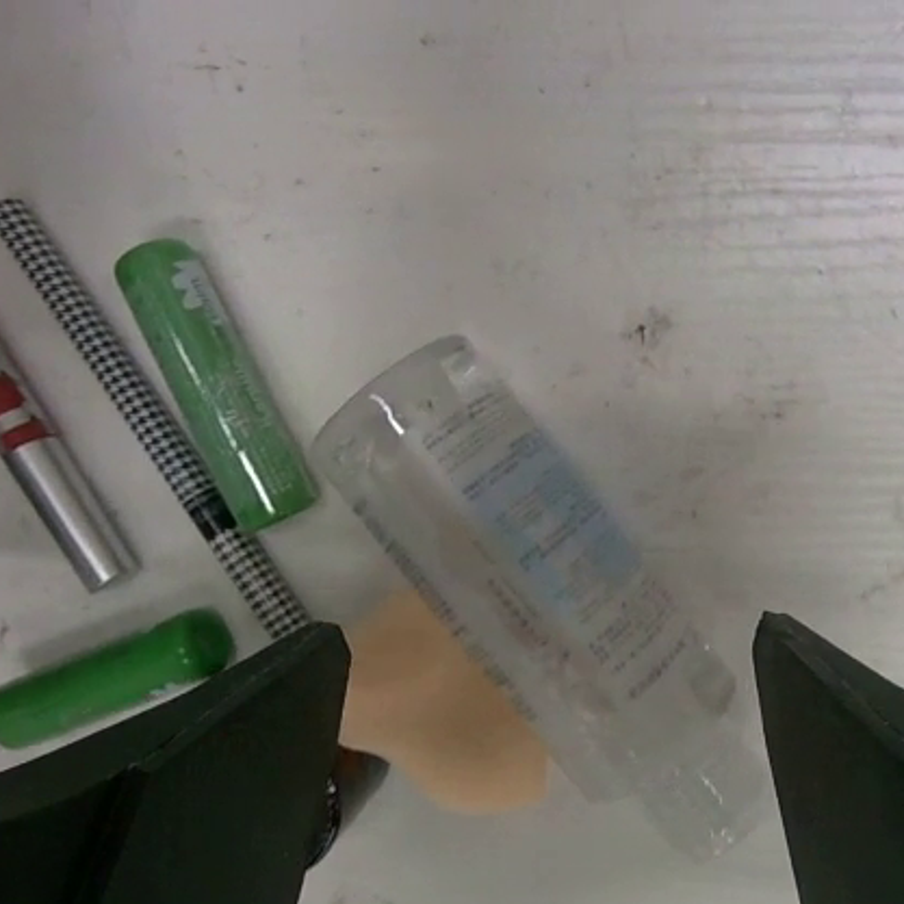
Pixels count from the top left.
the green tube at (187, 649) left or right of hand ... left
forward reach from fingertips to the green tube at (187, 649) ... 3.0 cm
